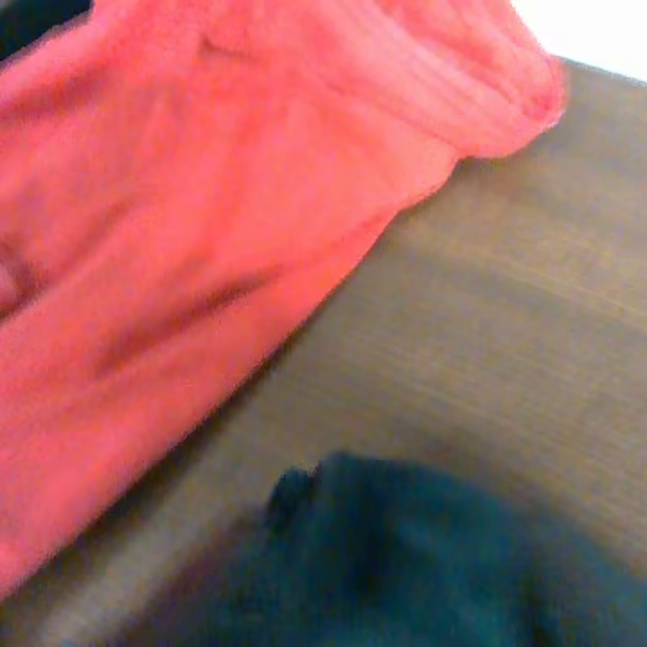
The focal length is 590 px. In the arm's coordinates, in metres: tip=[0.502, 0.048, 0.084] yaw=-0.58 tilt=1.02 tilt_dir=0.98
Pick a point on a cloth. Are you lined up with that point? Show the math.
Cloth: pixel (99, 225)
Going straight down, the gripper lands at: (384, 602)
Offset right in the picture: about -0.106 m
Offset up in the picture: about 0.120 m
Picture right, in the arm's axes = (cos(yaw), sin(yaw)) = (cos(-0.58), sin(-0.58)) = (0.836, -0.548)
Picture up, in the arm's axes = (-sin(yaw), cos(yaw)) = (0.548, 0.836)
Move = offset right * picture right + offset up * picture up = -0.106 * (0.836, -0.548) + 0.120 * (0.548, 0.836) = (-0.023, 0.158) m
Target = tip + move = (0.502, 0.048) + (-0.023, 0.158) = (0.479, 0.206) m
Distance to move = sqrt((-0.023)^2 + 0.158^2) = 0.160 m
Lined up (within 0.02 m)? 0.160 >= 0.02, so no
